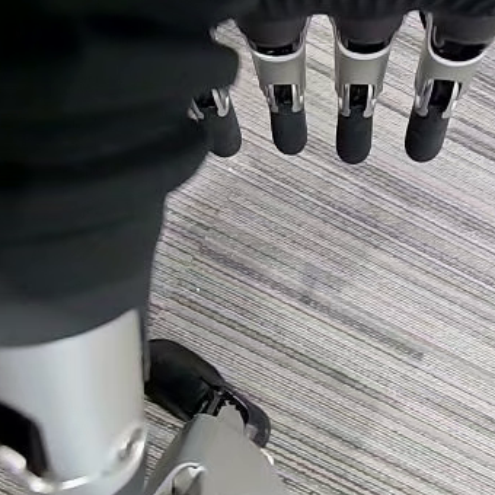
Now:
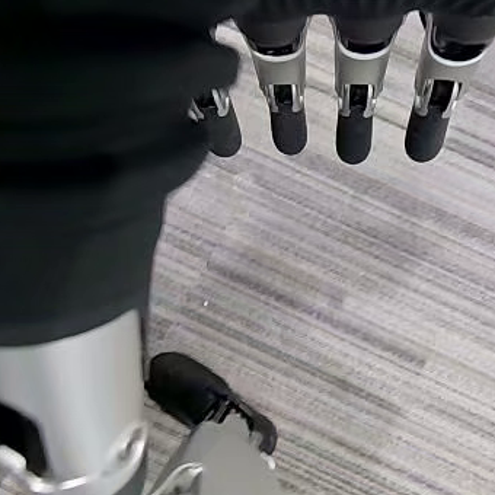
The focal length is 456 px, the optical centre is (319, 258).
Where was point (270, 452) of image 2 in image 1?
[263, 444]
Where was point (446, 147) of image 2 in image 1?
[448, 138]
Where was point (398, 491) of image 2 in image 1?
[392, 485]
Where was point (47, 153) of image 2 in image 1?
on the gripper
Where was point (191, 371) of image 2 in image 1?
[182, 360]
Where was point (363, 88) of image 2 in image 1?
on the gripper
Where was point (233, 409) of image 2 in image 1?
[228, 400]
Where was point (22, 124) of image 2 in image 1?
on the gripper
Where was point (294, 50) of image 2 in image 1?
on the gripper
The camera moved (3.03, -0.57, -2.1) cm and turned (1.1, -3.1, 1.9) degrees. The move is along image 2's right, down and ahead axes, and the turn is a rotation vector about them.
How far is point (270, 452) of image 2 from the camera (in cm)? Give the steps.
Match in image 1: (263, 444)
Lens distortion: small
Without the rotation = (263, 444) rotated by (-1.1, 3.1, -1.9) degrees = (294, 455)
Shift in x = 294 - 270 = 24 px
Pixels from centre = 294 - 319 = -25 px
Depth = (focal length * move right - pixels from centre * move ahead) / shift = (456 * 3.03 - (-25) * (-2.1)) / 24 = (1381.68 - 52.5) / 24 = 1329.18 / 24 = 55.4 cm
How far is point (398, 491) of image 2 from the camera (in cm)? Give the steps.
Match in image 1: (392, 485)
Lens distortion: small
Without the rotation = (392, 485) rotated by (-1.1, 3.1, -1.9) degrees = (426, 496)
Shift in x = 426 - 398 = 28 px
Pixels from centre = 426 - 319 = 107 px
Depth = (focal length * move right - pixels from centre * move ahead) / shift = (456 * 3.03 - 107 * (-2.1)) / 28 = (1381.68 - (-224.7)) / 28 = 1606.38 / 28 = 57.4 cm
